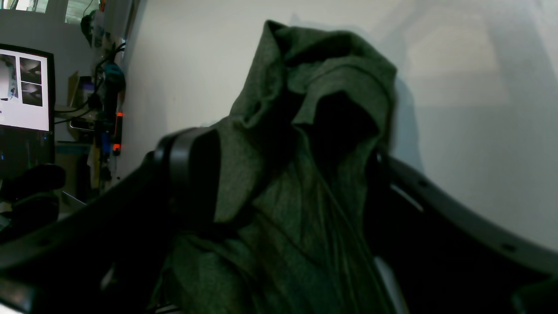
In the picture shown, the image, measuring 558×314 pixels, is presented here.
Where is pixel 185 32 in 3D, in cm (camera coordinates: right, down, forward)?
(-11.9, -15.8, 30.0)

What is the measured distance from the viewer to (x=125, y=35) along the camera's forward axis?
68.6cm

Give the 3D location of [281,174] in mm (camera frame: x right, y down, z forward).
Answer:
(1, 9, 133)

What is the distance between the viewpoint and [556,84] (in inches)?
3.09

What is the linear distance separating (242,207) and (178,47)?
272mm

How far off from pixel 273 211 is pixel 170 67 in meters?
0.310

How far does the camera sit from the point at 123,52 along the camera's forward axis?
2.294ft

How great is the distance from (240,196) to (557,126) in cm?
13.8

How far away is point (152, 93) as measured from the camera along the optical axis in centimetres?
42.7

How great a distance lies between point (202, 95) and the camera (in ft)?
0.861

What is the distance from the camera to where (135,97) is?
0.544 meters

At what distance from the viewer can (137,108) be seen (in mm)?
536

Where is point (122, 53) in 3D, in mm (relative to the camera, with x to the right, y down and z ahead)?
(-466, -306, 703)

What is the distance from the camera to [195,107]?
27.5cm

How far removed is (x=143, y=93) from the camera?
48.6cm
